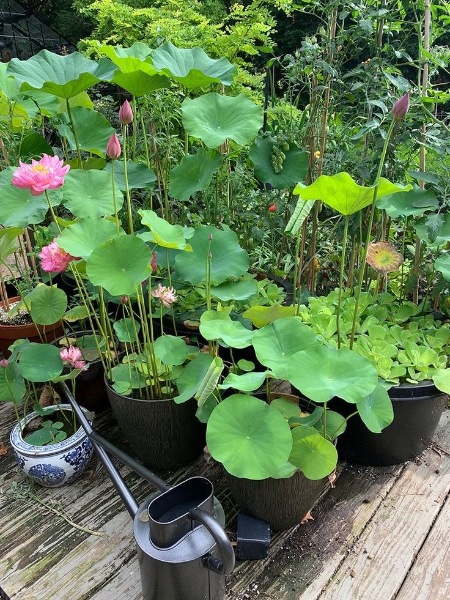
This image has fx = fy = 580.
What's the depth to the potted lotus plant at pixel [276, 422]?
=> 1.69 m
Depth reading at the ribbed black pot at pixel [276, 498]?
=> 1.88 m
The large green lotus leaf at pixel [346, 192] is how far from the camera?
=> 1.72 m
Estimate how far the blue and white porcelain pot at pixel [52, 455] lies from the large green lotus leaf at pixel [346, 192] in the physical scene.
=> 1.37 m
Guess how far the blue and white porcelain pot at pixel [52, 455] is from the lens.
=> 2.09 m
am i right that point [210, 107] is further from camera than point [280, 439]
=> Yep
